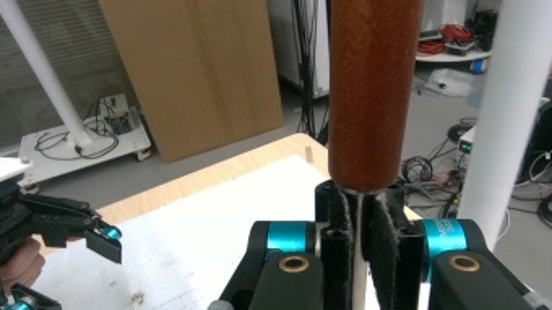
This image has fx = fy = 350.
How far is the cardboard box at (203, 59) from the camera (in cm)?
174.8
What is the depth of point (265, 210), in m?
0.574
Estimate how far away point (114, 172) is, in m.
1.886
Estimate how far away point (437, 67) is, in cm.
270.2
